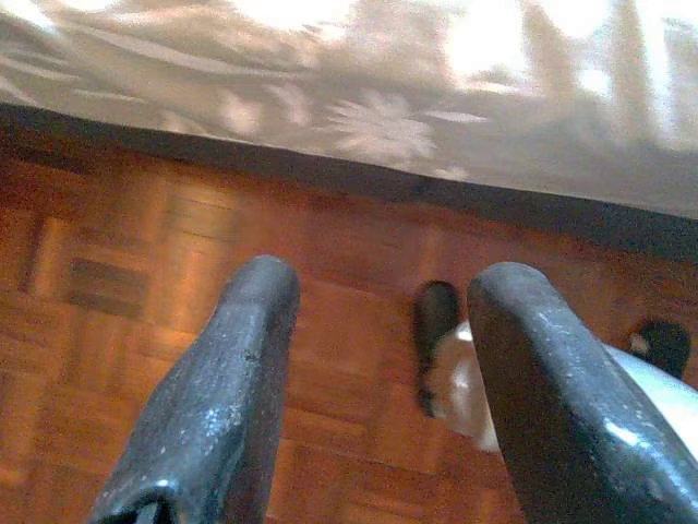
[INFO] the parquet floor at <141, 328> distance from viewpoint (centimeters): 71.1
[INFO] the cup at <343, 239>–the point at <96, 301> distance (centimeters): no cup in this image
